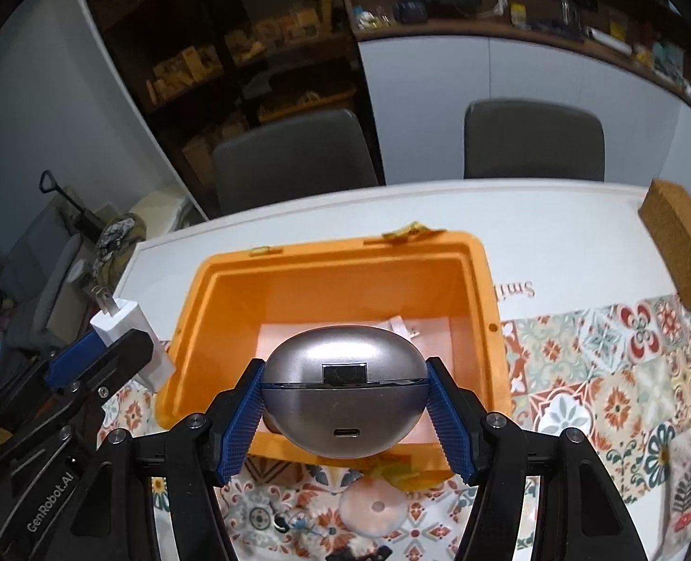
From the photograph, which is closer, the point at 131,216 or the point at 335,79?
the point at 335,79

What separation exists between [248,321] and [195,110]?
1.226 m

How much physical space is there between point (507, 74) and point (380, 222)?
737mm

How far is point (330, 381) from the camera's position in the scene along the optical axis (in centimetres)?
9.3

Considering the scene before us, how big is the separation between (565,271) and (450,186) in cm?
26.3

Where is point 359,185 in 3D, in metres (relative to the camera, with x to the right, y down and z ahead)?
(0.033, -0.218, 0.638)

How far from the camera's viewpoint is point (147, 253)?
2.036ft

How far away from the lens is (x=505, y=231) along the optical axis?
0.418 metres

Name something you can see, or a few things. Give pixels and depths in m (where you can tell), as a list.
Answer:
- orange plastic bin (336, 268): 0.280 m
- grey earbud case (345, 390): 0.090 m
- tile-patterned mat (598, 390)
- translucent pinkish disc (373, 507): 0.220 m

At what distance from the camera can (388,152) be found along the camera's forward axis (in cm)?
91.3

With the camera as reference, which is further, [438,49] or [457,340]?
[438,49]

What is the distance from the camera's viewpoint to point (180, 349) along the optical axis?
248mm

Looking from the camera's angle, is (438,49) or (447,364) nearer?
(447,364)

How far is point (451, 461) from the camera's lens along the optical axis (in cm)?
7.2

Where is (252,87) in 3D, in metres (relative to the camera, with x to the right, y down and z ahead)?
(-0.445, -0.933, 1.115)

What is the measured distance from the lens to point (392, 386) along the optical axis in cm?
9.1

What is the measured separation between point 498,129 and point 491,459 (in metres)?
0.587

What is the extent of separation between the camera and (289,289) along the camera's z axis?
0.319 metres
